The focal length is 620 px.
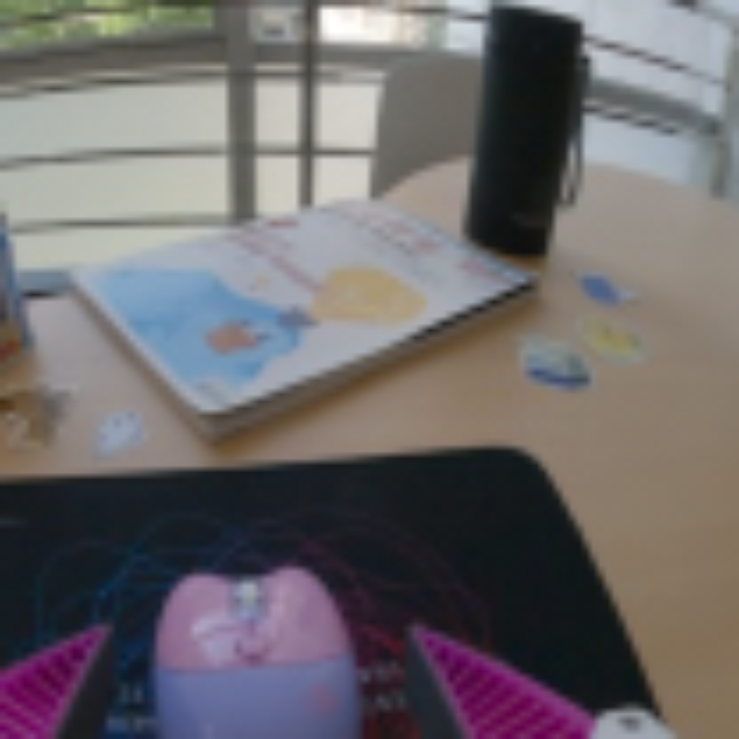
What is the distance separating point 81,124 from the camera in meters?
1.479

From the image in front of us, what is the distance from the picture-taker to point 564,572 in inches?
9.95

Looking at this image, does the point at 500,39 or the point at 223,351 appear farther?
the point at 500,39

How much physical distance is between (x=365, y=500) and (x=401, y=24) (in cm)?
152.5

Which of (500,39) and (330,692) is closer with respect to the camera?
(330,692)

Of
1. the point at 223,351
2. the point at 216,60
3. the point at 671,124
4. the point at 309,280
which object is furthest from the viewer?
the point at 671,124

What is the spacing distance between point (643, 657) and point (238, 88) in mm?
1592

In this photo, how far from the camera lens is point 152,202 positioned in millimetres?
1642

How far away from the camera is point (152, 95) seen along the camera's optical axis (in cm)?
147.7

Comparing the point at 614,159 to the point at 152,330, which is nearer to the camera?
the point at 152,330

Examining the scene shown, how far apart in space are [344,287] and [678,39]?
1775 mm

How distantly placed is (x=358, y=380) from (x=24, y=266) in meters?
1.708

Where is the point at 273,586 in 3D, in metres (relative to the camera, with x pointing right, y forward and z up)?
(-0.030, 0.197, -0.072)

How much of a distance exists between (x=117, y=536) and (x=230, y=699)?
4.47 inches

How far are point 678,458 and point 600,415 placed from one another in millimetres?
55

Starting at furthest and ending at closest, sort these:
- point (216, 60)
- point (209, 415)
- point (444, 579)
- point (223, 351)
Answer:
point (216, 60), point (223, 351), point (209, 415), point (444, 579)

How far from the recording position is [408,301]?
1.358ft

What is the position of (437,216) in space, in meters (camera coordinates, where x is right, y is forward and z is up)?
(0.067, 0.575, 0.144)

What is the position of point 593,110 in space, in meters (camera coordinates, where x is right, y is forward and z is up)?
(0.694, 1.653, 0.767)

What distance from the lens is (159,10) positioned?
53.75 inches

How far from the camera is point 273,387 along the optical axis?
1.060 ft

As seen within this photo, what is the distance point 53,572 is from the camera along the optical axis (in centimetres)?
22.0

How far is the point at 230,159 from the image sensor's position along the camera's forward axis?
1.594 m
